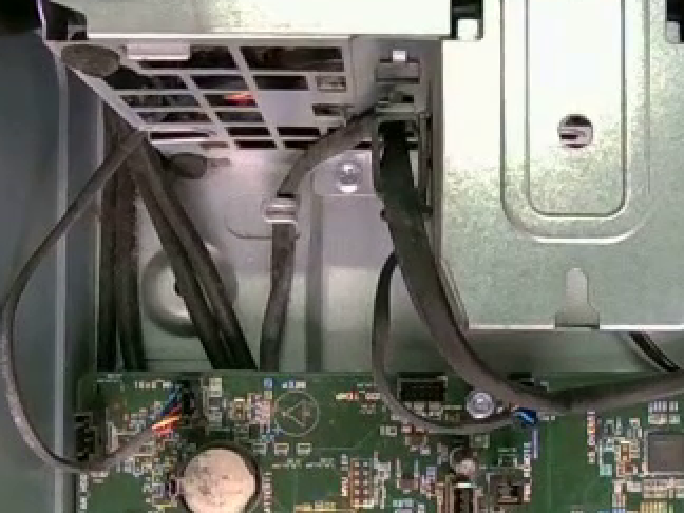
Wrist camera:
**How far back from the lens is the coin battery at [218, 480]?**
220 millimetres.

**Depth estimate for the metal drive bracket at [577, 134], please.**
151 millimetres.

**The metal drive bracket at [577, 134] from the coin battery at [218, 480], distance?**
131 millimetres.

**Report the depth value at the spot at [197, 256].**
240 millimetres.

